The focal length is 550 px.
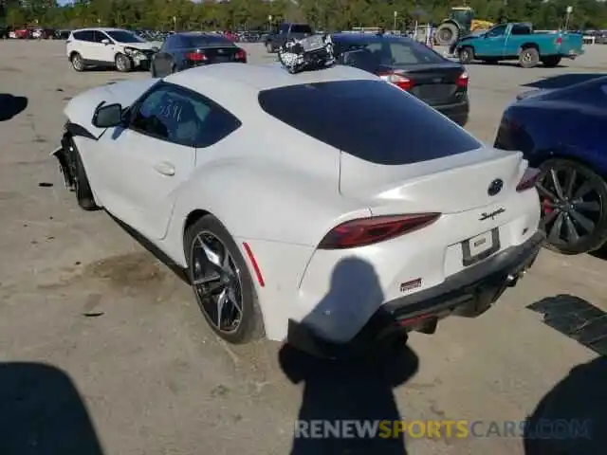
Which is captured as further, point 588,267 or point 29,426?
point 588,267

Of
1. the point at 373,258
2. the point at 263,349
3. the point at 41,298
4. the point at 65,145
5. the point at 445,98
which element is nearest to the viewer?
the point at 373,258

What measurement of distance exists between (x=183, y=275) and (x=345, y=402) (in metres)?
1.70

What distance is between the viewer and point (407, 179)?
2570 mm

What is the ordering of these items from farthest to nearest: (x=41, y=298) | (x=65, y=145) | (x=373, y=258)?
(x=65, y=145) > (x=41, y=298) > (x=373, y=258)

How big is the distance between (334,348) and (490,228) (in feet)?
3.46

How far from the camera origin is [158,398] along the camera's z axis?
9.06 feet

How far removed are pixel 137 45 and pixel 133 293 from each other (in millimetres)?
19317

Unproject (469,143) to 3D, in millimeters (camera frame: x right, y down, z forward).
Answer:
(969, -491, 3191)

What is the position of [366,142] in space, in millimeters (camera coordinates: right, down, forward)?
(336, -452, 2902)

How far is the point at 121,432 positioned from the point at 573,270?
3.37 m

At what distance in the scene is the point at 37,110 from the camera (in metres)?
11.5

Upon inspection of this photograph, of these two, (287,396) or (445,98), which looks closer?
(287,396)

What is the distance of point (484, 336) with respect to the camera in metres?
3.27

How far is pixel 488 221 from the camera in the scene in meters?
2.79

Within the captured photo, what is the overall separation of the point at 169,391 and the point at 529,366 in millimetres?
1949

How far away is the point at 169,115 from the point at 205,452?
2.20 m

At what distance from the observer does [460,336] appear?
3.28 metres

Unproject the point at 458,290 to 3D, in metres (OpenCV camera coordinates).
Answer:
(0.75, 0.30, 2.63)

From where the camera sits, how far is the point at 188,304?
142 inches

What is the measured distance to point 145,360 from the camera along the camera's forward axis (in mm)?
3051

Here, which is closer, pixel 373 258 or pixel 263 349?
pixel 373 258

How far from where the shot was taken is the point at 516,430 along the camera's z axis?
2562mm
